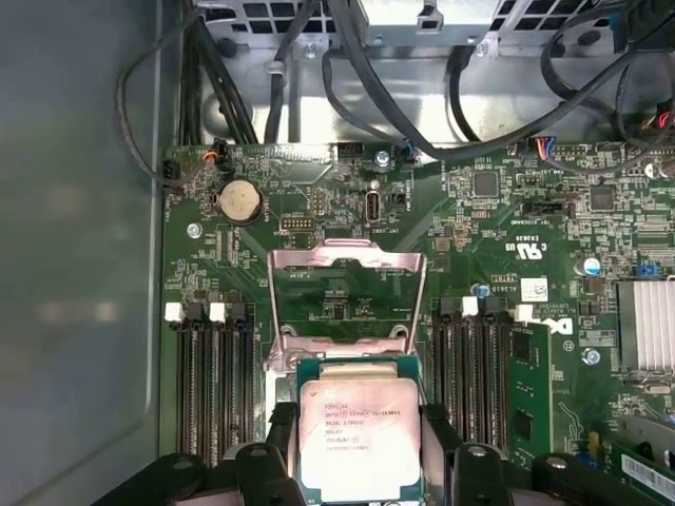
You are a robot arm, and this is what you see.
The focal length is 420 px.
Of pixel [359, 482] and pixel [201, 30], is the latter farther from the camera? yes
What's the camera's distance to the cpu at [358, 434] (mm)? Answer in a sentence. That's 148 millimeters.
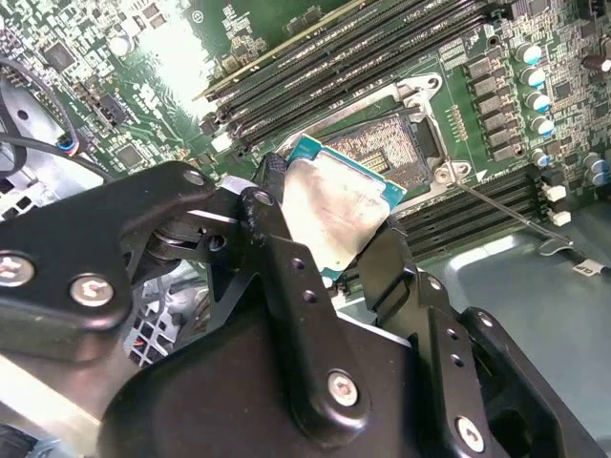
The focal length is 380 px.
Of the thin locking lever at [528, 221] and pixel [463, 50], is the latter farther from the camera? no
What's the camera's distance to the cpu at [336, 213] (mm)? Answer in a sentence. That's 143 millimeters.
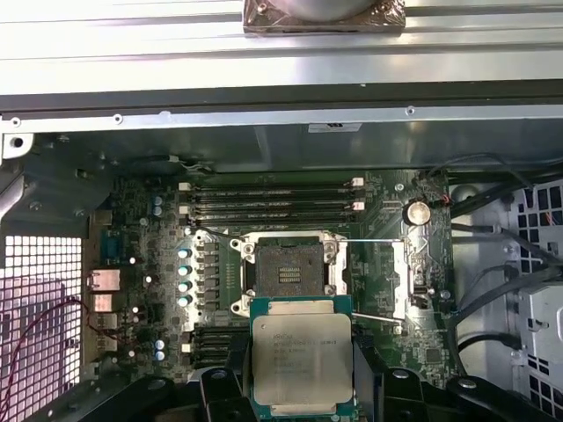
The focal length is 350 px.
Of pixel [157, 170] and pixel [76, 153], is the latter farther from the camera? no
What's the camera's distance to the round coin battery at [415, 212] (mm)? Answer in a sentence. That's 302 millimeters.
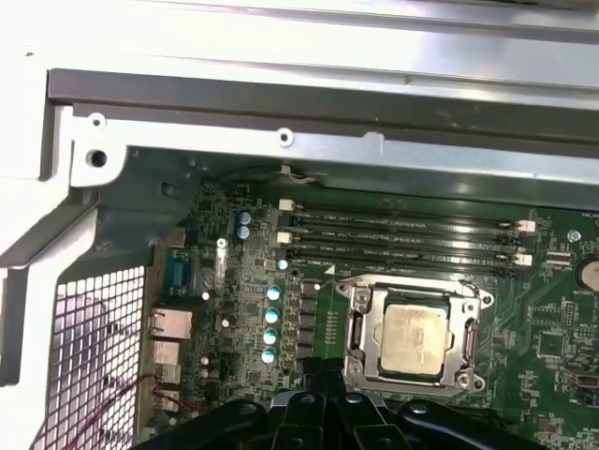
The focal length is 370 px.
Of pixel [352, 134] and the circuit board at [552, 309], is the latter farther from the camera? yes
What's the camera's distance to the bright silver cpu cover at [361, 330] (mm)? Answer in a sentence. That's 238 millimeters.
